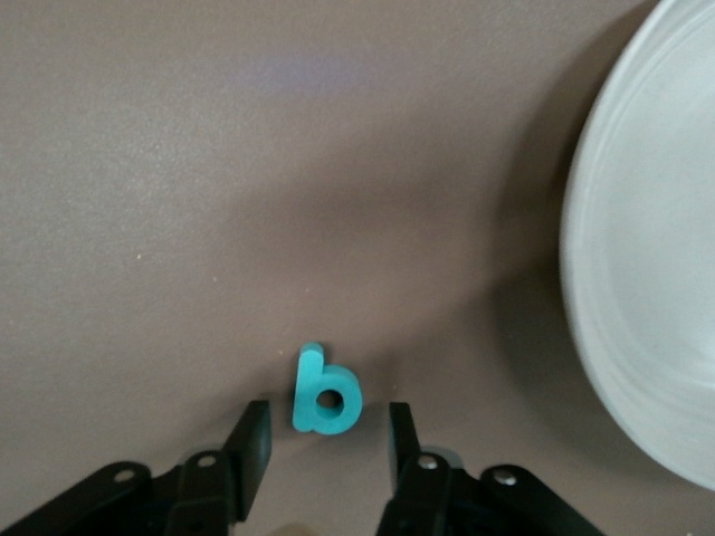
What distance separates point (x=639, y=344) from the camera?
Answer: That's 0.157m.
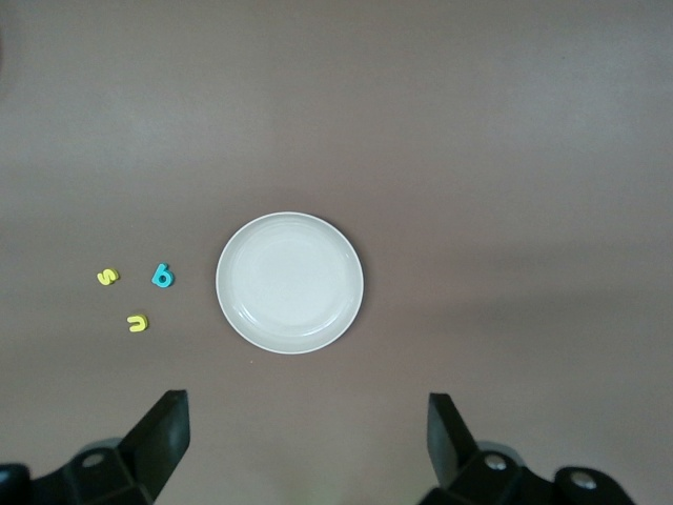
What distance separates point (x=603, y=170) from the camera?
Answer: That's 0.534m.
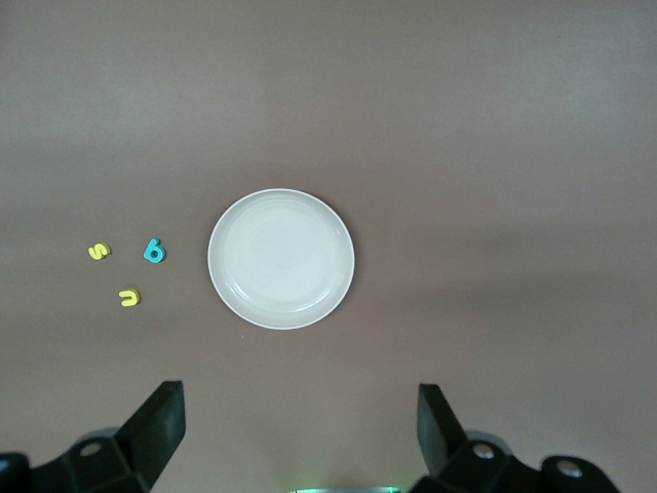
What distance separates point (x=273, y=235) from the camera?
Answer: That's 0.551m.
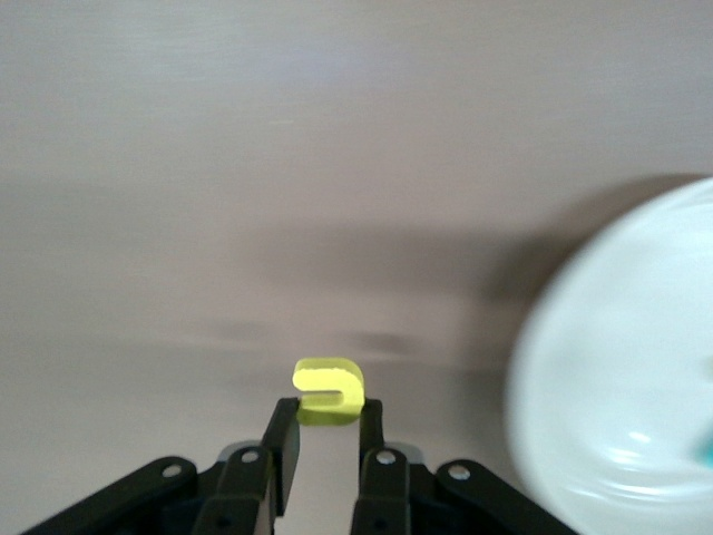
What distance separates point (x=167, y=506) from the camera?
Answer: That's 0.101m.
